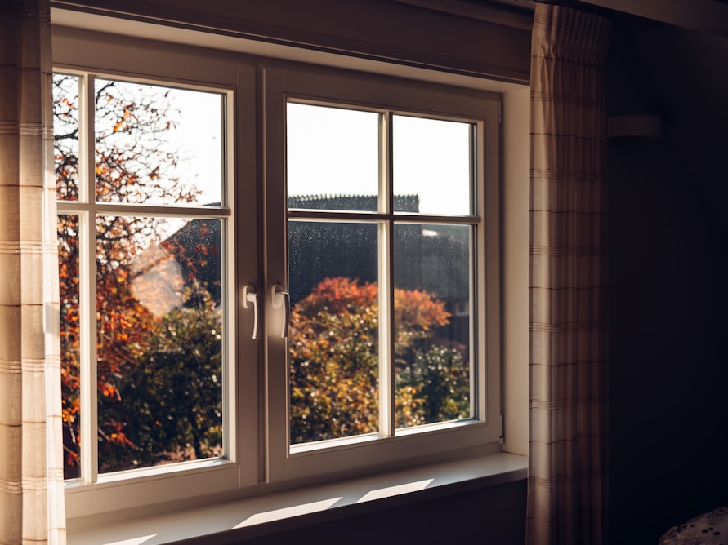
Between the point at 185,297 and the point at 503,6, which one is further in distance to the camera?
the point at 503,6

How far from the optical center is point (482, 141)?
8.93 feet

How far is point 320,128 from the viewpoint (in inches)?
91.9

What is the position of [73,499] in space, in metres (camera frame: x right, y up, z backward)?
(-0.71, -0.56, -1.91)

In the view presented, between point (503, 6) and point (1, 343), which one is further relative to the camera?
point (503, 6)

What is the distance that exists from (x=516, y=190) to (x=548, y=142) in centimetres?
33

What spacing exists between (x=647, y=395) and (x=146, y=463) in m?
1.95

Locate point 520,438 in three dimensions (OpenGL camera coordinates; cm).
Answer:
(55, -59, -275)

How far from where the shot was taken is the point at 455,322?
2703mm

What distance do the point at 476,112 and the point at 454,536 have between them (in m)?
1.40

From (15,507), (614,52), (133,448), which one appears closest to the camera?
(15,507)

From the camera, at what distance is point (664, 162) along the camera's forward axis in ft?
9.97

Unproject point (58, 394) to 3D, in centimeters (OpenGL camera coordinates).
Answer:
(-66, -26, -168)

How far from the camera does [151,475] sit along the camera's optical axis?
2022 mm

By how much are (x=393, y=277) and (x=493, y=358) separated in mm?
538

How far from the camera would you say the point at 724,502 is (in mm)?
3394

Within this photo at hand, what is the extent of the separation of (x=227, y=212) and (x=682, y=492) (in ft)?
7.35

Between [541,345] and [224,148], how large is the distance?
1150 mm

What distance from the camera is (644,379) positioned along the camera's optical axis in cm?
302

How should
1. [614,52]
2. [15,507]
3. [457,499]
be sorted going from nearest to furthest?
[15,507] → [457,499] → [614,52]

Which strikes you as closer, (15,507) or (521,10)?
(15,507)

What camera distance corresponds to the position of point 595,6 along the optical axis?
2.50m

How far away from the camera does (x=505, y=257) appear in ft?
9.12
